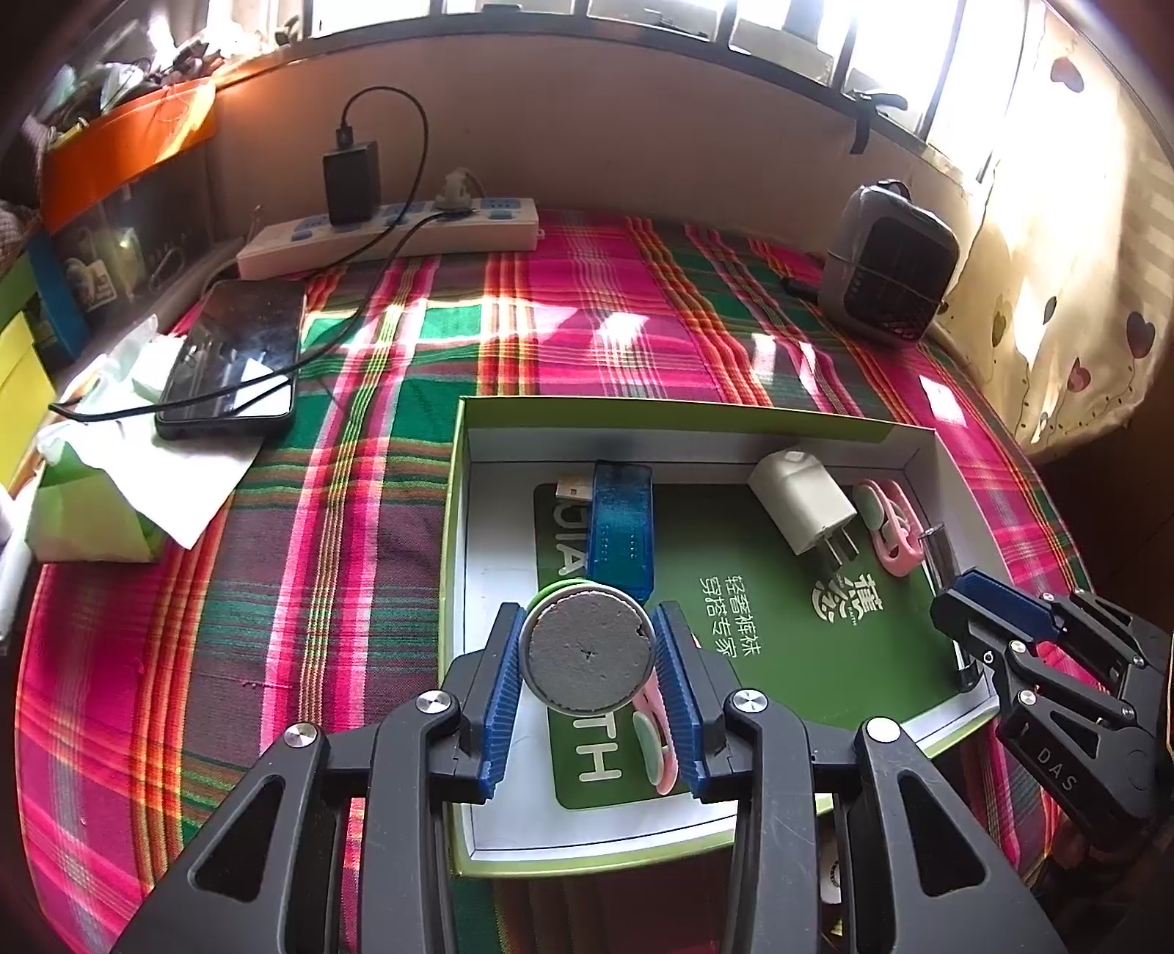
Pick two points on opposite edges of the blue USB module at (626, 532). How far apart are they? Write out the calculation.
True size: about 2.3 cm
Edge pixels: (588, 530), (654, 534)
Size in pixels = sqrt((654 - 588)^2 + (534 - 530)^2) = 66 px
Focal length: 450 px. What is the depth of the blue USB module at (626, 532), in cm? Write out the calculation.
Depth = focal length * true size / size in pixels = 450 * 2.3 / 66 = 15.7 cm
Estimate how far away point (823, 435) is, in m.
0.189
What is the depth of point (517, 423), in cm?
16.6
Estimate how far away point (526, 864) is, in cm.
7.6
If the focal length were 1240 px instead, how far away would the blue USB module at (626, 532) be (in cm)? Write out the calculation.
Depth = focal length * true size / size in pixels = 1240 * 2.3 / 66 = 43.2 cm
